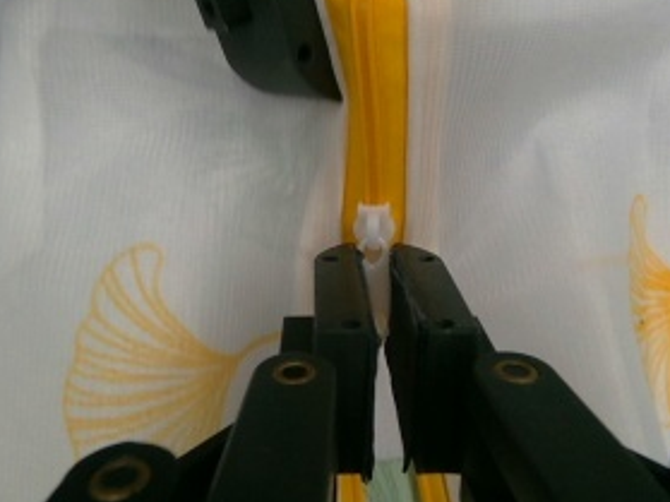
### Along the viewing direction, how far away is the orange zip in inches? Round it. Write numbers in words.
four inches

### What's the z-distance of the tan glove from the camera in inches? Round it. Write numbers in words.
can't see any tan glove

